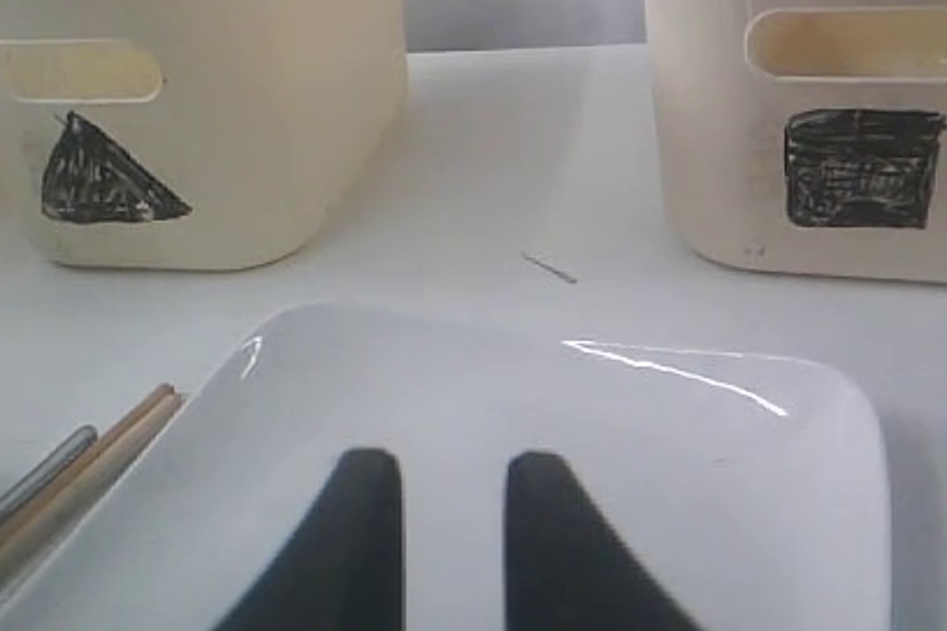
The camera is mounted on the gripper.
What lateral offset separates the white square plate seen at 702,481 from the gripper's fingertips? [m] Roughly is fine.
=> 0.09 metres right.
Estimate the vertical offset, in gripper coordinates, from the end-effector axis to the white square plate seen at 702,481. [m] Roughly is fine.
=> 0.15 metres down.
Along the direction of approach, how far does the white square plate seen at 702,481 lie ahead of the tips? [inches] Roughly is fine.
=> Approx. 9 inches.
